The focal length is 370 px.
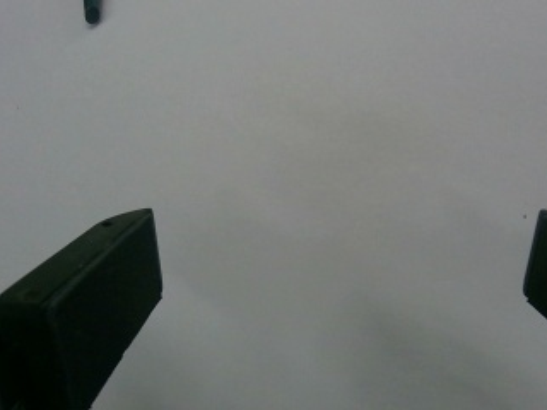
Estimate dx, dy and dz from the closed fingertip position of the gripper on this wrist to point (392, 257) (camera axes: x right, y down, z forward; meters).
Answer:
(0.033, 0.016, 0.045)

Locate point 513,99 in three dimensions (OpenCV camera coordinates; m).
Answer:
(0.124, -0.054, 0.180)

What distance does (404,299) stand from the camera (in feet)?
0.485

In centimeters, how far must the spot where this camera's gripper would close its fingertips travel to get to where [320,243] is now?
5.4

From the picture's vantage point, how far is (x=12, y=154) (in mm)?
217

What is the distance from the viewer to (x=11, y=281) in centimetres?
18.2

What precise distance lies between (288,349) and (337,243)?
49mm

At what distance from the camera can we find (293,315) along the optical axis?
0.502ft

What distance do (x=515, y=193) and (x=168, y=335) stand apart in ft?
0.536

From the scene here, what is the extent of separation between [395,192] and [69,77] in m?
0.209

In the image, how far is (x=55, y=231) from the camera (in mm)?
190

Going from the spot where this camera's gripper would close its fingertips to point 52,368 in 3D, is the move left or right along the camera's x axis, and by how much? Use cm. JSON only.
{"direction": "left", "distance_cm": 5.3}

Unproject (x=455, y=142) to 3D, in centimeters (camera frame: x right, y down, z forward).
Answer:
(8.9, -3.1, 17.5)

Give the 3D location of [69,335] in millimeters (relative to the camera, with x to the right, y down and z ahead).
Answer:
(-32, 21, 62)

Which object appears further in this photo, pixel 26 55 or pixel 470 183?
pixel 26 55

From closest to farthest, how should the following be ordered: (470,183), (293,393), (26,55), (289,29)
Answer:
(293,393)
(470,183)
(289,29)
(26,55)

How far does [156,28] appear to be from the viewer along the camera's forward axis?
251 millimetres

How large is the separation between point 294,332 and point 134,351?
0.067 metres

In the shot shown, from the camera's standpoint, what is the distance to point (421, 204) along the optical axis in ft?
0.539

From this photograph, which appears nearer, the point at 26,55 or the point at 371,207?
the point at 371,207

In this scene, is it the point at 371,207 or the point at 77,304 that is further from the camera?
the point at 371,207

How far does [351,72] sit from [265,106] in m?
0.052

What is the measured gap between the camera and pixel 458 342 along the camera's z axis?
138 millimetres

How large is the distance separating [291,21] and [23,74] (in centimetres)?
17.3

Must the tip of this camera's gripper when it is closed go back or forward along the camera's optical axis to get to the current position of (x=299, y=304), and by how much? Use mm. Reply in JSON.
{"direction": "forward", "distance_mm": 43}

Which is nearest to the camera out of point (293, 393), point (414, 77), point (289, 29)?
point (293, 393)

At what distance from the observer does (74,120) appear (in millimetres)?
222
